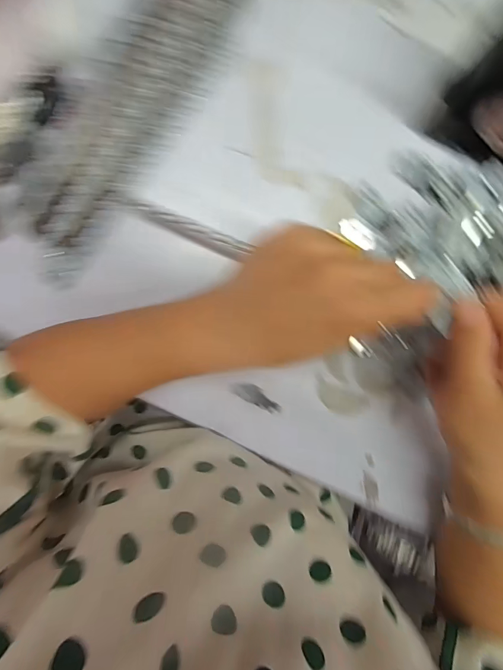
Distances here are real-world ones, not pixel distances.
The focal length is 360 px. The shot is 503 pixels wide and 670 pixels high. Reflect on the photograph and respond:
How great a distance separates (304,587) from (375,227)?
27.1 centimetres

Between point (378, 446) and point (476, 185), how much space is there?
239 millimetres

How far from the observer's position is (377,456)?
331mm

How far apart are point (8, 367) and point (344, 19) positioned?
1.187 ft

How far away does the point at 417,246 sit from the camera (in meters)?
0.297

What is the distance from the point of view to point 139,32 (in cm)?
27.2

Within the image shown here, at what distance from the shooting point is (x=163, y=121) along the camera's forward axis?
28.9 centimetres

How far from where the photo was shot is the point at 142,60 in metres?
0.277

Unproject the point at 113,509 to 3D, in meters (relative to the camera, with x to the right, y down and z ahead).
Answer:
(-0.080, 0.102, 0.207)

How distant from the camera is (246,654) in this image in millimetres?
177

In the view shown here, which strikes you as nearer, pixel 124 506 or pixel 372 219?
pixel 124 506

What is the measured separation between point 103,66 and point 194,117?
77 mm

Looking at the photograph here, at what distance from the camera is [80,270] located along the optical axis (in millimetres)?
306

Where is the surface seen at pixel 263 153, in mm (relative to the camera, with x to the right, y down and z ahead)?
(10, -154, 302)

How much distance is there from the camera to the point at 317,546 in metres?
0.251

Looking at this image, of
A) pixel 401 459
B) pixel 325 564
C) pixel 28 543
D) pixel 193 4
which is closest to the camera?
pixel 28 543

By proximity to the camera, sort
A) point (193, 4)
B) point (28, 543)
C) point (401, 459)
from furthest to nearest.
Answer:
point (401, 459) > point (193, 4) > point (28, 543)

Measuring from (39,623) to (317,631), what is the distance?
0.147 metres

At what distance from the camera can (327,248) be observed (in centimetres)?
19.8

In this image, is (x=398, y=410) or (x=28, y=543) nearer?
(x=28, y=543)

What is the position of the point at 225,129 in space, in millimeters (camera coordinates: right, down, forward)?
(-22, -171, 296)

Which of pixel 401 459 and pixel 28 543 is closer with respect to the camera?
pixel 28 543
